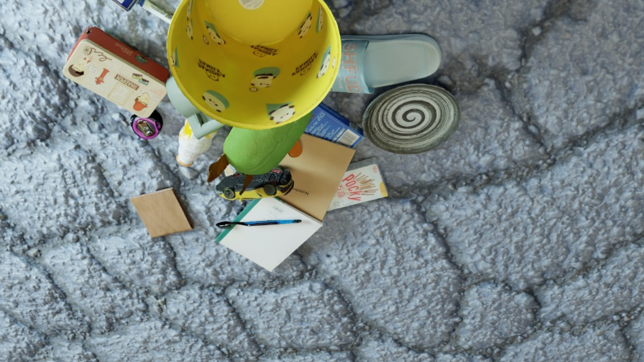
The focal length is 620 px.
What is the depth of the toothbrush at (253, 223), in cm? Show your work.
Opposite edges: (215, 225), (299, 222)
Real size across the view ≈ 17.4 cm
Size in the image = sqrt((299 - 215)^2 + (225 - 222)^2) = 84 px
Depth = focal length * real size / size in the image = 620 * 17.4 / 84 = 128.4 cm
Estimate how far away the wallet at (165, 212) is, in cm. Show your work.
Opposite edges: (130, 199), (192, 228)
Real size across the view ≈ 14.5 cm
Size in the image = sqrt((192 - 130)^2 + (228 - 199)^2) = 68 px
Depth = focal length * real size / size in the image = 620 * 14.5 / 68 = 132.2 cm
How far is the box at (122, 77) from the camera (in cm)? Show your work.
Opposite edges: (73, 47), (163, 98)
Real size across the view ≈ 18.4 cm
Size in the image = sqrt((163 - 73)^2 + (98 - 47)^2) = 103 px
Depth = focal length * real size / size in the image = 620 * 18.4 / 103 = 110.8 cm
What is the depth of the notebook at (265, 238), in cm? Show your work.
Opposite edges: (216, 239), (321, 223)
Real size across the view ≈ 22.6 cm
Size in the image = sqrt((321 - 216)^2 + (239 - 223)^2) = 106 px
Depth = focal length * real size / size in the image = 620 * 22.6 / 106 = 132.2 cm
